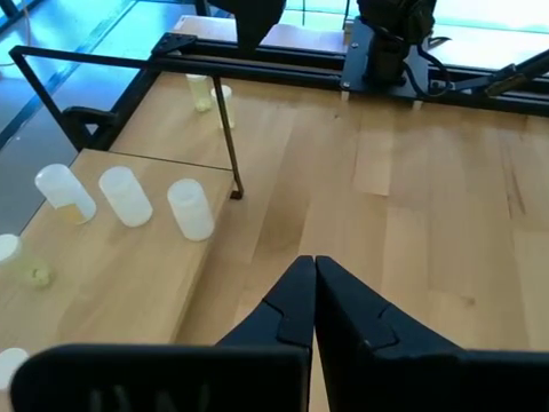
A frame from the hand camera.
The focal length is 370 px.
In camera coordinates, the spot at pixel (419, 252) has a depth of 16 in.
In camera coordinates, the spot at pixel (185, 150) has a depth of 20 in.
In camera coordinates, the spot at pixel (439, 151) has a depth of 19 in.
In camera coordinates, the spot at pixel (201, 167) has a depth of 17 in.
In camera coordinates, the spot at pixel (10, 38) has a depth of 93 in.
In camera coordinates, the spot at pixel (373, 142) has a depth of 20 in.
